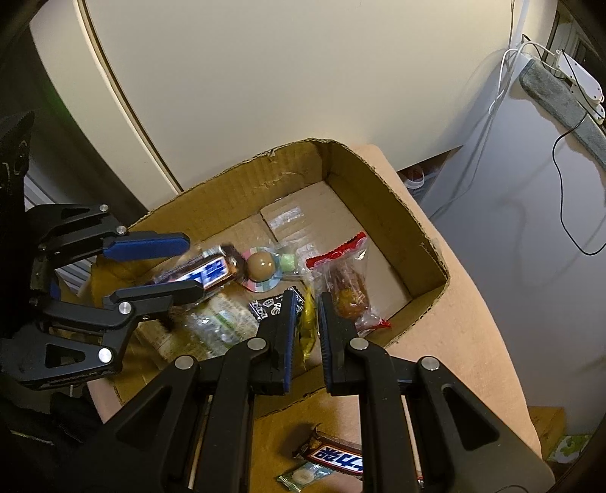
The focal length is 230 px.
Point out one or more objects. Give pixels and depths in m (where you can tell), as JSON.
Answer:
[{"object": "small yellow wrapped snack", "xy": [307, 325]}, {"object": "red-topped clear packet", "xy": [346, 280]}, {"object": "open cardboard box", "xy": [378, 178], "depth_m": 0.173}, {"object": "small green-white candy", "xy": [303, 474]}, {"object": "round candy", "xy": [262, 267], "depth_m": 0.193}]

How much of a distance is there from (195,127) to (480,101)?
21.16 inches

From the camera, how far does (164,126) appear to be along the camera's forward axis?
0.504ft

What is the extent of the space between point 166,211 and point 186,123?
7.9 cm

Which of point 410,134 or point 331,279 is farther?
point 410,134

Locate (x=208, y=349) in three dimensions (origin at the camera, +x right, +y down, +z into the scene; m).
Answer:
(-0.068, 0.078, 0.143)

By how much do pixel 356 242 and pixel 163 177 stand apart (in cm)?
18.6

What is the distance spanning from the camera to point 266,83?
6.78 inches

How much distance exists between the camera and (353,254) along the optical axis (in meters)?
0.17

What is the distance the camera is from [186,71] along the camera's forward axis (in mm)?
125

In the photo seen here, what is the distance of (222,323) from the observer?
0.500 feet

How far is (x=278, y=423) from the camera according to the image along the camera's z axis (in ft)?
0.49

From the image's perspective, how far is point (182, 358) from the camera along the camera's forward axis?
0.07 meters

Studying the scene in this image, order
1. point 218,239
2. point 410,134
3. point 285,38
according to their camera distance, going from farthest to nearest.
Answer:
point 410,134
point 218,239
point 285,38

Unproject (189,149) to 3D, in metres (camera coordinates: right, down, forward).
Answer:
(-0.107, -0.084, 0.188)

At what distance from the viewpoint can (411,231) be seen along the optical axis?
0.533ft

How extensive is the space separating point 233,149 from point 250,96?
0.198ft

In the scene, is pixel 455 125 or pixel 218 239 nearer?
pixel 218 239
